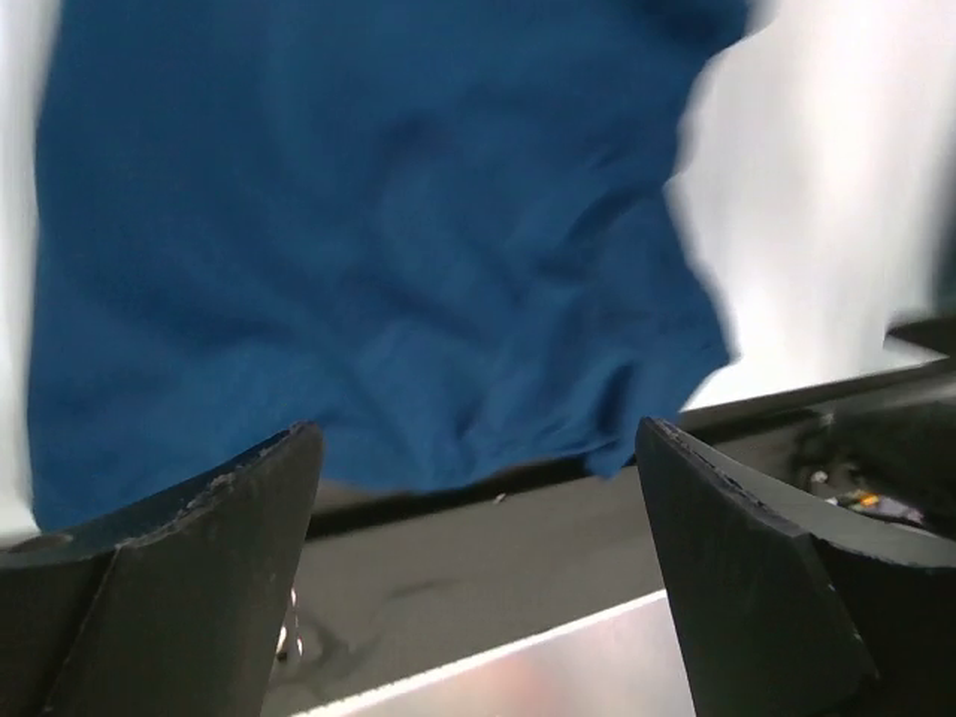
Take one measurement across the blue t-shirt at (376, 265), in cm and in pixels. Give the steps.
Real size: about 34.6 cm
Edge pixels: (36, 265), (692, 265)
Size in the image = 692 - 36 = 656 px
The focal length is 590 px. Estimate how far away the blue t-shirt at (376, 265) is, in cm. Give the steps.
Depth = focal length * real size / size in the image = 590 * 34.6 / 656 = 31.1 cm
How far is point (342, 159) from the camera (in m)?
0.273
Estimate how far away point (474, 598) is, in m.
0.388
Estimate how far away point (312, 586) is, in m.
0.337
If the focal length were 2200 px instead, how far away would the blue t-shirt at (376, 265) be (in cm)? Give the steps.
Depth = focal length * real size / size in the image = 2200 * 34.6 / 656 = 116.0 cm
